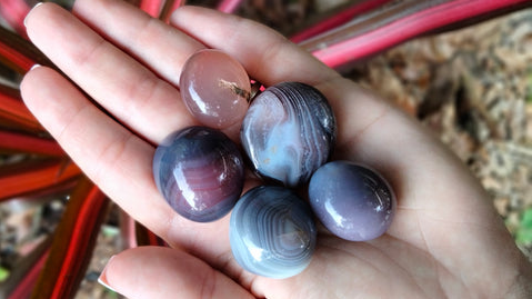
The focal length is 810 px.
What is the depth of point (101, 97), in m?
0.247
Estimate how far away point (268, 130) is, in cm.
23.1
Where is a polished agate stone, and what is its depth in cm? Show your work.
Position in the image: (289, 132)
Edge pixels: (277, 181), (300, 82)
Apparent size = √((300 − 277)² + (181 − 82)²) = 102 px
Real size ≈ 2.9 cm
Distance from the camera = focal length × real size / apparent size = 810 × 2.9 / 102 = 23.0 cm
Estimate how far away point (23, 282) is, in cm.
29.0
